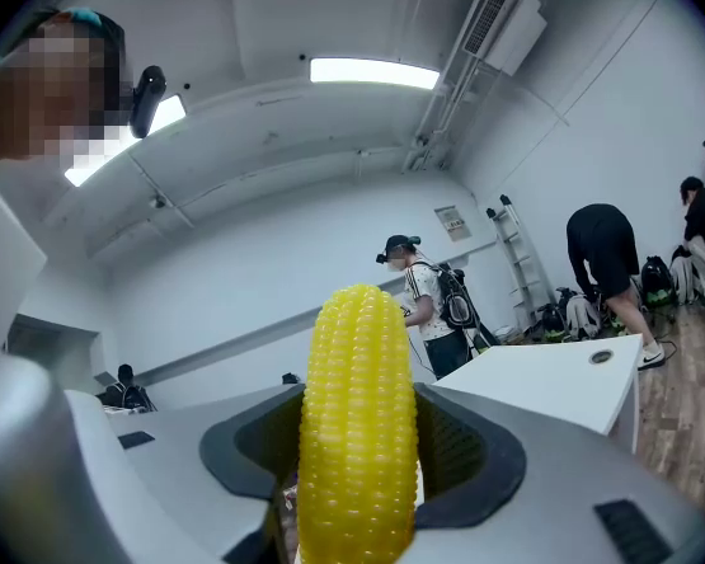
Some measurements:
Pixel [206, 380] sits deeper in the scene than pixel [388, 440], by 1.5 meters.
From where the picture was taken, pixel [236, 388] is about 1.6 meters away.
The range from the camera to pixel [315, 118] is 1.8 meters.
The camera depth at pixel [522, 184] is 1.9 meters.
Relative to the camera, pixel [306, 159] sits at a depth of 2.0 meters.
Pixel [294, 201] and pixel [315, 118] are 1.0 meters apart.
